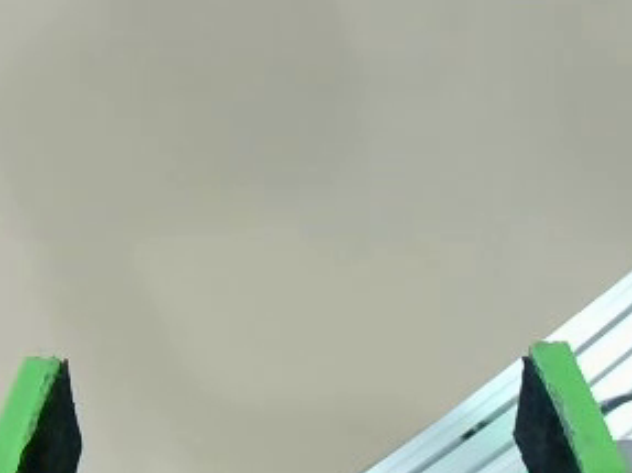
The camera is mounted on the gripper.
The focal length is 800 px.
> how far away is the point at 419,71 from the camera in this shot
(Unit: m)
0.434 metres
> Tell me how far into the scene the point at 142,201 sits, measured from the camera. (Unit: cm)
46.8 centimetres
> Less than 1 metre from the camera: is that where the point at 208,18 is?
yes
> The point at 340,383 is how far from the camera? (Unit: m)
0.481 metres
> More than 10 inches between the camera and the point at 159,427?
yes
